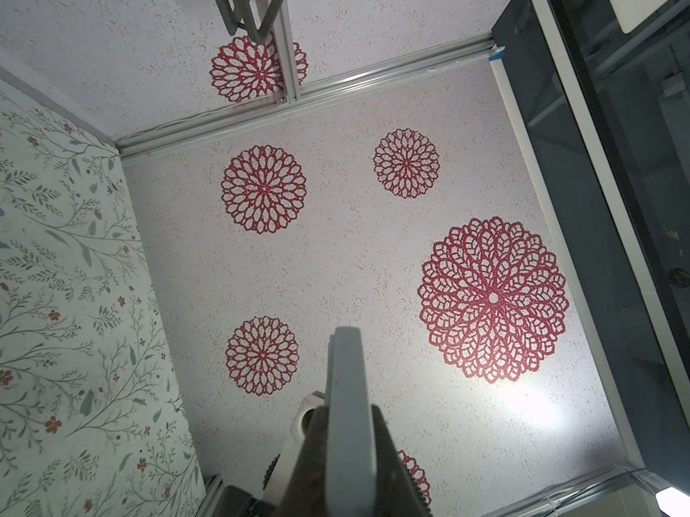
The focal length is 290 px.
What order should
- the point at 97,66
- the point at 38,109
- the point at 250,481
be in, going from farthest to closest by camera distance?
the point at 250,481 > the point at 97,66 > the point at 38,109

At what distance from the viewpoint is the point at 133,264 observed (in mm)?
576

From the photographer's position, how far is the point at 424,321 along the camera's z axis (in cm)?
70.6

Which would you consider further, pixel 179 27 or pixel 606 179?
pixel 606 179

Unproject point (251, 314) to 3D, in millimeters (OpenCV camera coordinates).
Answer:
(-222, 125, 691)

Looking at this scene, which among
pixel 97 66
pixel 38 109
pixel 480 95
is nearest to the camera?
pixel 38 109

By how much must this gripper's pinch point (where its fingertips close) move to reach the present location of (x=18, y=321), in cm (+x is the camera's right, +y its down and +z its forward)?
(-38.2, 1.9, 24.8)

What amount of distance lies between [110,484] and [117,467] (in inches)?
0.85

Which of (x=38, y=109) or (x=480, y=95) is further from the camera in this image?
(x=480, y=95)

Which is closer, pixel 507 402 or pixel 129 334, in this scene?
pixel 129 334

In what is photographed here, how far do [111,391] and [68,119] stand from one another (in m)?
0.462

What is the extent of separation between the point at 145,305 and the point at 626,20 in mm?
2335

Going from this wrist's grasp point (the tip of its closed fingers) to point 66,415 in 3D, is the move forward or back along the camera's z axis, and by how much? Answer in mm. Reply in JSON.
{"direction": "forward", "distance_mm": 272}

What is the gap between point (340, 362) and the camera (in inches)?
3.37

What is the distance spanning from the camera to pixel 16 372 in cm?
32.5

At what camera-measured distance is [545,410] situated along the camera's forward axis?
0.701 m

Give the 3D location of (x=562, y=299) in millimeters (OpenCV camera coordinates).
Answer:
(548, 96, 727)

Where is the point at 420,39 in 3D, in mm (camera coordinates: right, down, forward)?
(180, -491, 688)

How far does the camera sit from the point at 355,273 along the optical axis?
0.709m

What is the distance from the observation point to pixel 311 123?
2.408ft

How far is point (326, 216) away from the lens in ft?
2.354

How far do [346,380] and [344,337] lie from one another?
0.59 inches

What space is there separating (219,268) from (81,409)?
35.4 centimetres

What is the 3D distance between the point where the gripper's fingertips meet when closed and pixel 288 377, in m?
0.638

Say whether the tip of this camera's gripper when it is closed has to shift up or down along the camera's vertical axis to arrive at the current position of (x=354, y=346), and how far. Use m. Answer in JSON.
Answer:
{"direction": "up", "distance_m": 0.025}

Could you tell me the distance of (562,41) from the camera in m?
1.692

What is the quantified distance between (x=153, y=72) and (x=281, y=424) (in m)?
0.731
